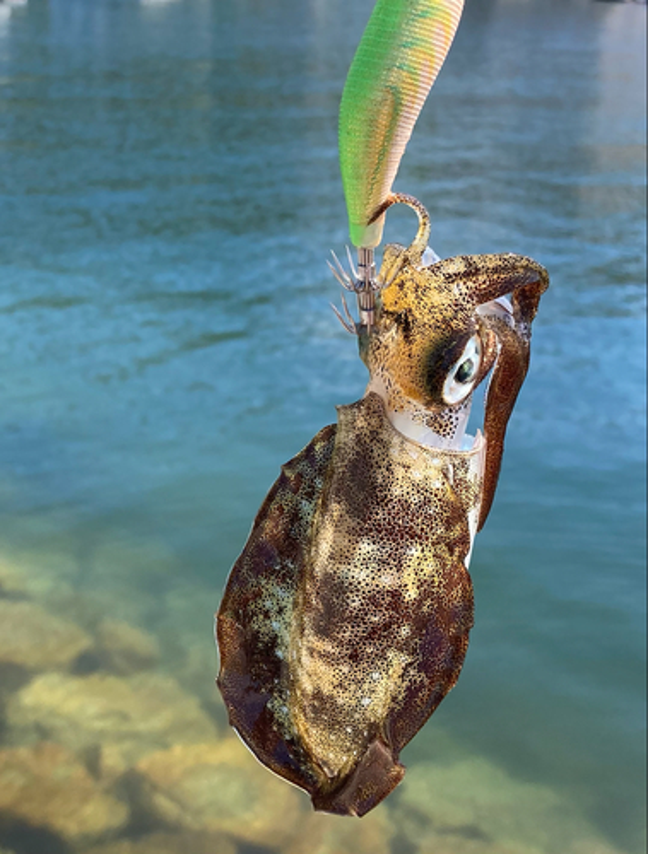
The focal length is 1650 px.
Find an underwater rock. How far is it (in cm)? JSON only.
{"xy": [108, 716], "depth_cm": 329.1}
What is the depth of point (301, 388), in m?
4.67
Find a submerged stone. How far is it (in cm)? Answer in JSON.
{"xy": [125, 648], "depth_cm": 354.9}
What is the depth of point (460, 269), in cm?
244.5
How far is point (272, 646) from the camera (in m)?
2.54
